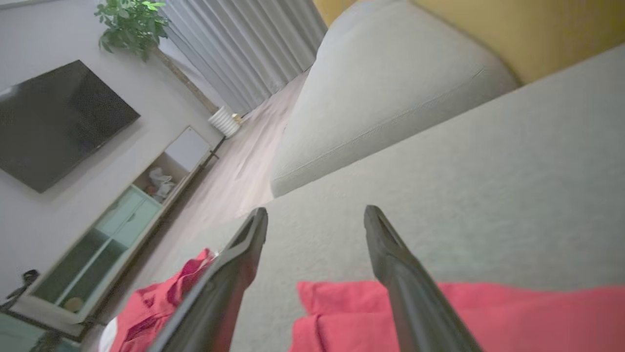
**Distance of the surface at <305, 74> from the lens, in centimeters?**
326.0 centimeters

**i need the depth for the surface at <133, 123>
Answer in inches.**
98.3 inches

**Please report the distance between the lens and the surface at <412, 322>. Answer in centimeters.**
6.1 centimeters

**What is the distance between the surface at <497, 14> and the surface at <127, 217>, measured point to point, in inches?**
95.0 inches

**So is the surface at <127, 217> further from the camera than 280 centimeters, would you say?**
No

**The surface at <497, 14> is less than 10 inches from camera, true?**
No

